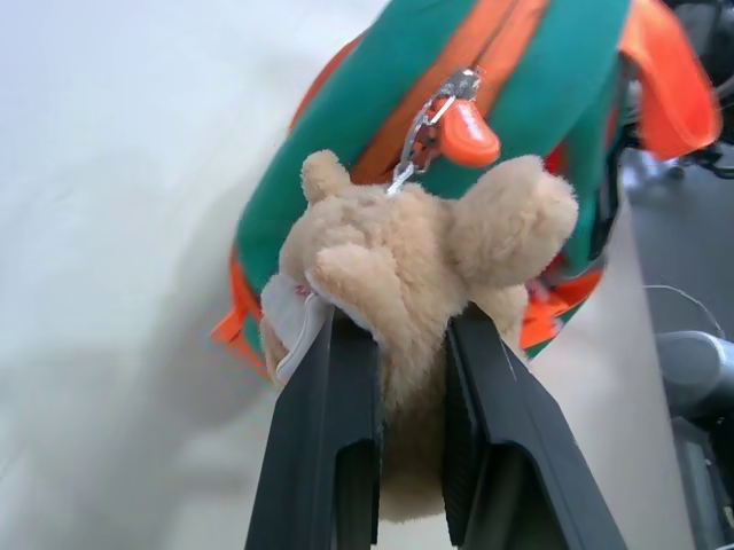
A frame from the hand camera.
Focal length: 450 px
- Estimate, in the real 3D scene, the distance from pixel x=543, y=202 to pixel x=398, y=417. In cm, please. Round it. Tell me briefly.
- Approximately 4cm.
- What is the Euclidean distance between pixel x=492, y=25 and pixel x=478, y=472, in cm? Round it. Tell me briefly.
- That's roughly 15cm.
- What is the distance between the camera and pixel x=543, y=202, in cm? Round it. Tell me briefly.
- 8cm, roughly.
- Can you estimate how far pixel x=508, y=218 is from pixel x=369, y=517, in cm? Round it. Tell me briefly.
- approx 5cm
- So how far away from us is pixel x=508, y=218 in this picture, in cm? Round it. Tell me briefly.
- Its depth is about 8cm.
- What's the distance from my viewpoint to pixel x=507, y=257, in cm? Round it. Tell me briefly.
- 8cm or so.
